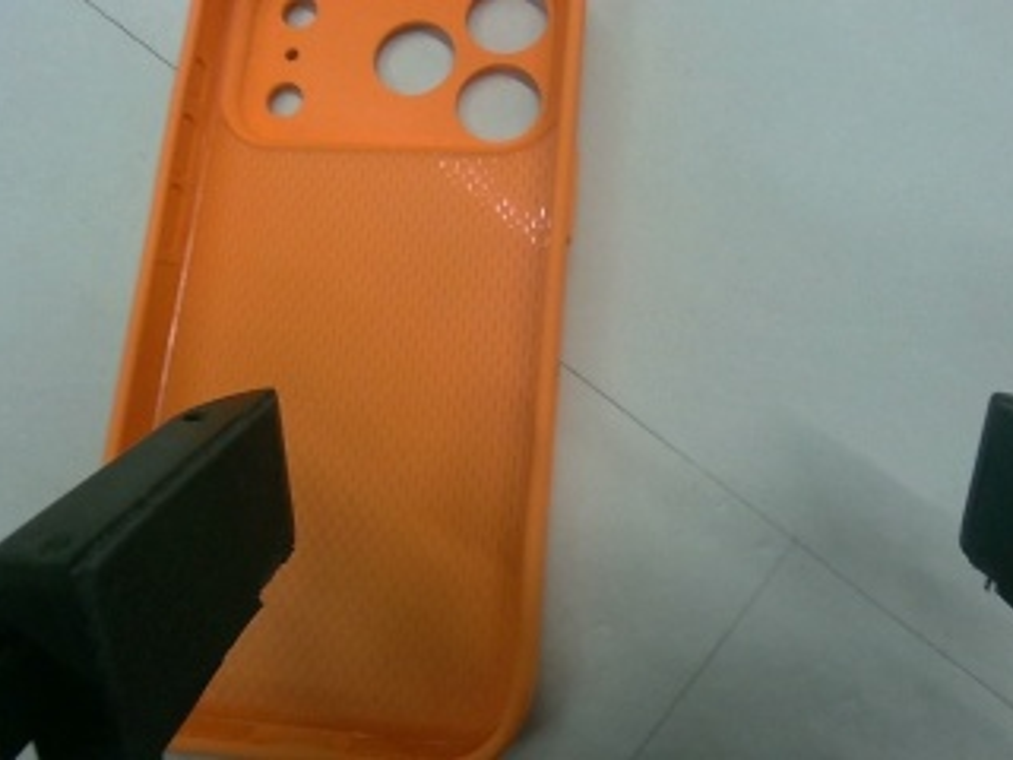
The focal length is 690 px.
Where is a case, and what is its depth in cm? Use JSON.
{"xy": [365, 365], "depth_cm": 12.7}
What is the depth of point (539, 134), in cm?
13.4
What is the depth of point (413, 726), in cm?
11.4
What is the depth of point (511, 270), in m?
0.129
